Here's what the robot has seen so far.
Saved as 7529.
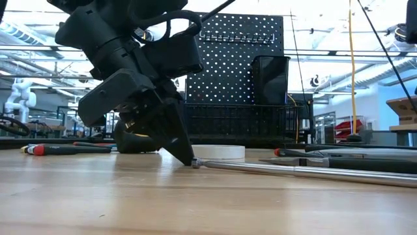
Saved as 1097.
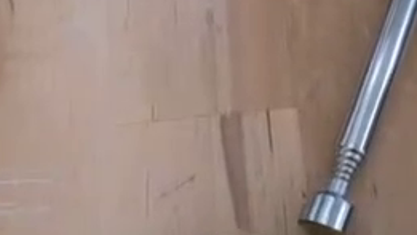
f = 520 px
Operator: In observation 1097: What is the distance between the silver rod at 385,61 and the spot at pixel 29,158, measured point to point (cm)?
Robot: 8.2 centimetres
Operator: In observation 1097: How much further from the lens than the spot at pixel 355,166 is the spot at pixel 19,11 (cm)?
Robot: 2.1 centimetres
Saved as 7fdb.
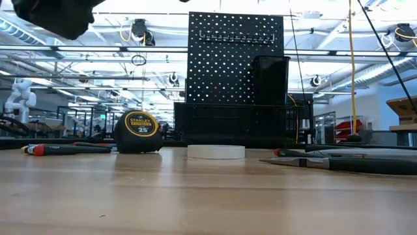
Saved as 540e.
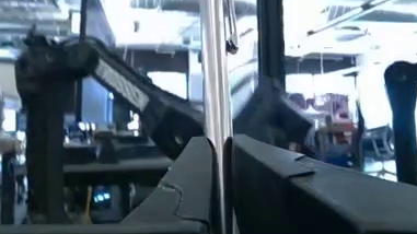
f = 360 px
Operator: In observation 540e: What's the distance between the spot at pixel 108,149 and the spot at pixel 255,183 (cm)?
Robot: 111.8 centimetres
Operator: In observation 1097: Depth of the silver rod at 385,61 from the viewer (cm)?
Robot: 11.5 centimetres
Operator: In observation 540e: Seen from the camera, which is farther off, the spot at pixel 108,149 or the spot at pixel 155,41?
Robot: the spot at pixel 155,41
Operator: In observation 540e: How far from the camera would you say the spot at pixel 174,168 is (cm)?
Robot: 8.2 centimetres
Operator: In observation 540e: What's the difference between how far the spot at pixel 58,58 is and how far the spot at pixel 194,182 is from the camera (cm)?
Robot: 39.3 centimetres
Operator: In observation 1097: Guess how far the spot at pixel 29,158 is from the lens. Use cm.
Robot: 11.6 centimetres
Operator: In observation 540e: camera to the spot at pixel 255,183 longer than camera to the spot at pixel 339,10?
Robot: no
